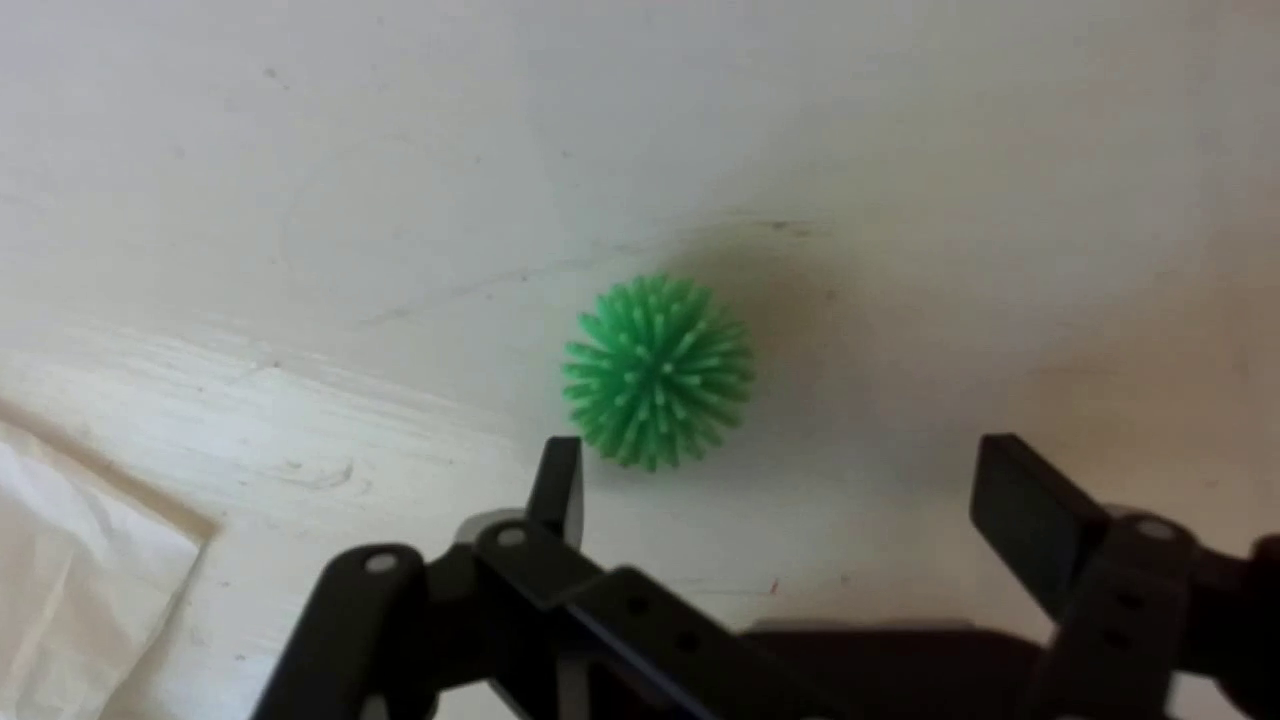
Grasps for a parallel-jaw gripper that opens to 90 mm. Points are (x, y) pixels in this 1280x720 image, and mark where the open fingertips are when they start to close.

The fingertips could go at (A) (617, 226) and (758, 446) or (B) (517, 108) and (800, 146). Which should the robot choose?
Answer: A

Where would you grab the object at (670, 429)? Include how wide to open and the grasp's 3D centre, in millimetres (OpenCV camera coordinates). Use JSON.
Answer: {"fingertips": [[522, 351], [792, 372]], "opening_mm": 59, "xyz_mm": [2, -1, 160]}

